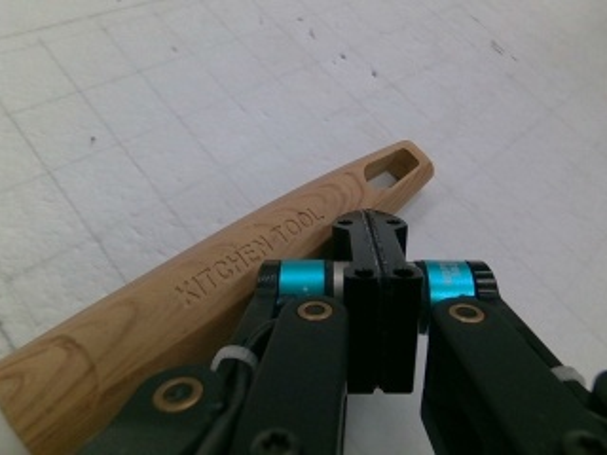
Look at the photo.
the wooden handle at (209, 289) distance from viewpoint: 8 centimetres
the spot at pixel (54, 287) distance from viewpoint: 10 centimetres
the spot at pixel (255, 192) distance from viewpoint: 12 centimetres
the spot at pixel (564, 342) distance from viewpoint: 12 centimetres
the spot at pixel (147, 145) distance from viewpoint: 13 centimetres
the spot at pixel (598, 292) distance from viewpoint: 13 centimetres
